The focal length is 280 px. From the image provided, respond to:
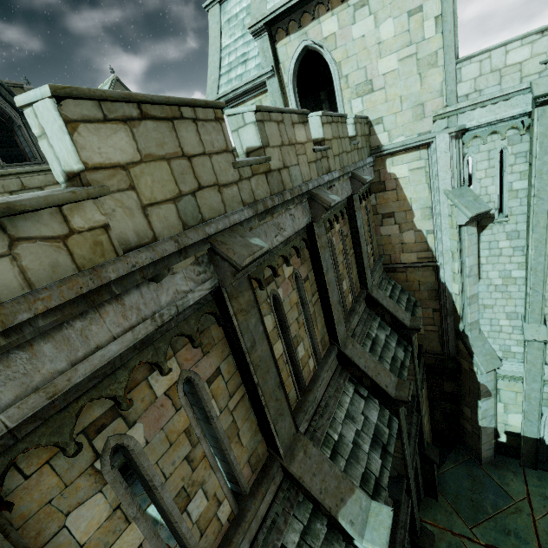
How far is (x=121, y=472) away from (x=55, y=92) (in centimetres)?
674

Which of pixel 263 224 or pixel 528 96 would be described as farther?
pixel 528 96

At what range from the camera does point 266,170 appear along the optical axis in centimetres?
476

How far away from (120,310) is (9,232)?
1000mm

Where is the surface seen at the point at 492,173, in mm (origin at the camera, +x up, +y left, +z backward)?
(3501, -7617, -9625)

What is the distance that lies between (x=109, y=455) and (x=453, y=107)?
484 inches

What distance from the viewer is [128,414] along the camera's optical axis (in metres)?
2.93

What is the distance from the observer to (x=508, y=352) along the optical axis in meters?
11.4

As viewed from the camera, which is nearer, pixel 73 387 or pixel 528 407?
pixel 73 387

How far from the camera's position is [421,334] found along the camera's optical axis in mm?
13183

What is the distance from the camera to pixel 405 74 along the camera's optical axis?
951 cm

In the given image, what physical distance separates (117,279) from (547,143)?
11915 millimetres

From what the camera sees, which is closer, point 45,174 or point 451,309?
point 45,174

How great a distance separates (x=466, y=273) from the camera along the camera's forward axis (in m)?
10.6

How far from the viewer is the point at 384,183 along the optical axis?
11.3m

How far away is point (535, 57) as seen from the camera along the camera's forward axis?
312 inches

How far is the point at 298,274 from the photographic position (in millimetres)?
6055

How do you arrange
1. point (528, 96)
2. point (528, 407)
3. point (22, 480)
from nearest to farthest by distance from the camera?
1. point (22, 480)
2. point (528, 96)
3. point (528, 407)

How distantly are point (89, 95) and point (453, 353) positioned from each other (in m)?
14.9

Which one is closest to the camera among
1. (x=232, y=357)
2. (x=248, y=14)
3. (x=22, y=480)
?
(x=22, y=480)

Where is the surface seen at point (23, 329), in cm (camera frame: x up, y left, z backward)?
(-39, 178, -199)

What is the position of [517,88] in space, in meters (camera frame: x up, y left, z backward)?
(5.54, -7.28, -8.24)

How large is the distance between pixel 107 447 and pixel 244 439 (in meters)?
2.25
